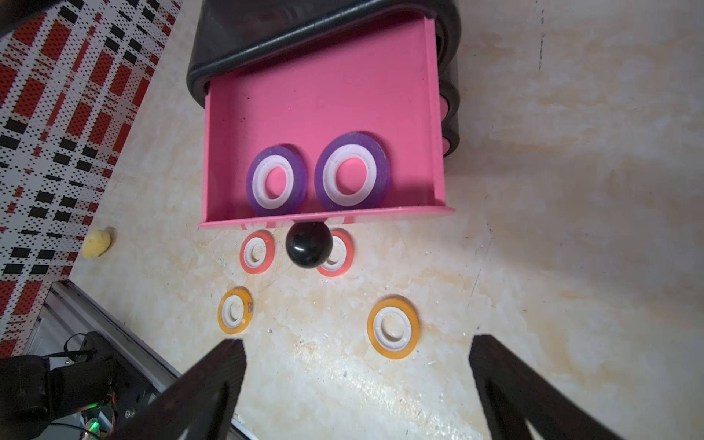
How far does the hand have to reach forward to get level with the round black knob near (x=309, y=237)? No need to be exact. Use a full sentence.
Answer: To be level with the round black knob near (x=309, y=237), the gripper must still advance 0.07 m.
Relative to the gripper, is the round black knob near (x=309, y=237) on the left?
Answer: Yes.
